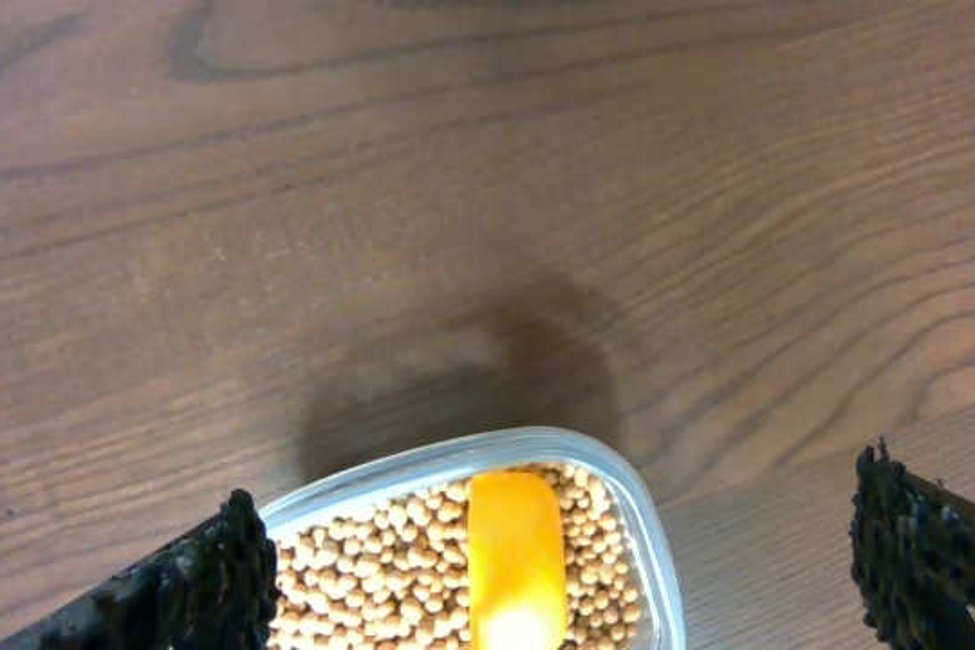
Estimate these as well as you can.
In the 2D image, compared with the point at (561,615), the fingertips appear higher.
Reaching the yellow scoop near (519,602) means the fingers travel 7 mm left, 81 mm down and 55 mm forward.
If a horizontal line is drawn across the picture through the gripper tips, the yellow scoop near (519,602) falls below it.
